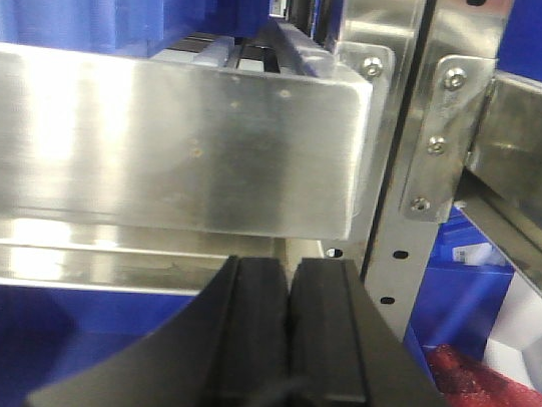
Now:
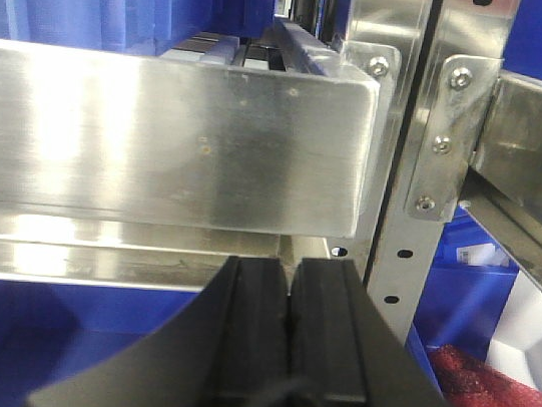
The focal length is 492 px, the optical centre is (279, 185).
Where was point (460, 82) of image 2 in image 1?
[454, 83]
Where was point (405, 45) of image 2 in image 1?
[399, 46]
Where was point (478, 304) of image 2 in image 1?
[475, 304]
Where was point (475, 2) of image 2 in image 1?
[469, 2]
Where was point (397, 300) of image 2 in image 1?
[393, 301]
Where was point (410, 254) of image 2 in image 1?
[405, 254]
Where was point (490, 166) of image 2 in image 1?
[485, 167]
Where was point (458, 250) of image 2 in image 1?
[454, 249]
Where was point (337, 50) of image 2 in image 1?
[330, 51]
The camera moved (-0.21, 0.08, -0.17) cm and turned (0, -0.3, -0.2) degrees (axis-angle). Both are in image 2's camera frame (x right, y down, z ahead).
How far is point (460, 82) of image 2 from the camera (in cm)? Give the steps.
In image 1: (454, 83)
Lens distortion: small
With the camera's turn undone = (454, 83) rotated by (0, 0.3, 0.2) degrees = (457, 83)
Disparity in x = 457 - 460 = -3 px, too small to triangulate
Depth by eye: about 31.0 cm
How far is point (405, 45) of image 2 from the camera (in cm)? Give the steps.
In image 1: (399, 46)
Lens distortion: small
With the camera's turn undone = (399, 46) rotated by (0, 0.3, 0.2) degrees = (402, 46)
Disparity in x = 402 - 405 = -3 px, too small to triangulate
Depth by eye: about 31.5 cm
